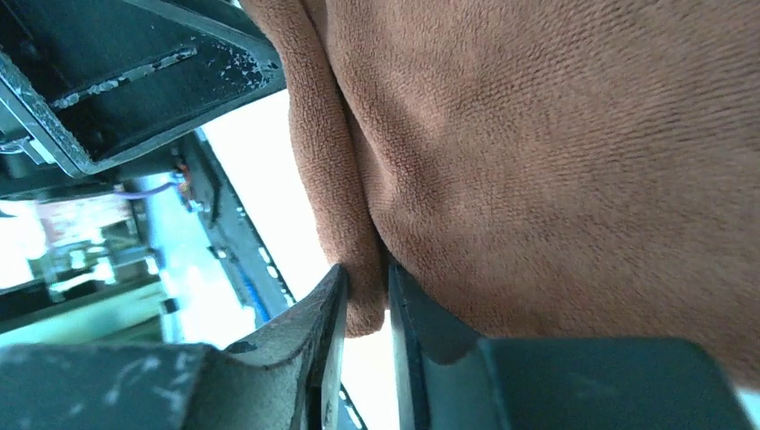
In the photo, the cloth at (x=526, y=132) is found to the right of the gripper.
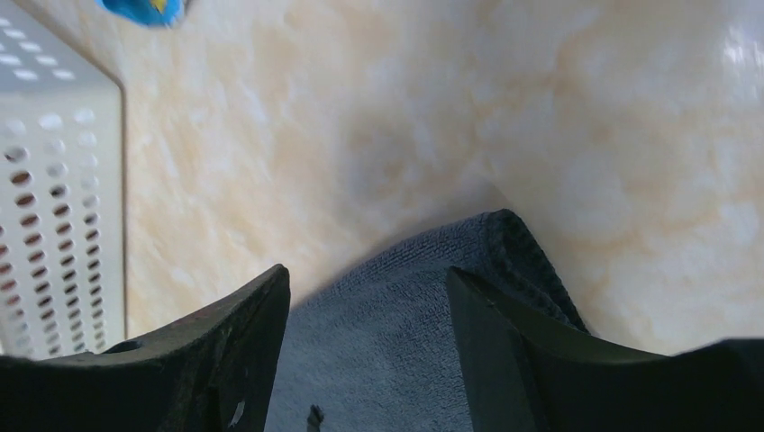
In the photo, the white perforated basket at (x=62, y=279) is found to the left of the gripper.
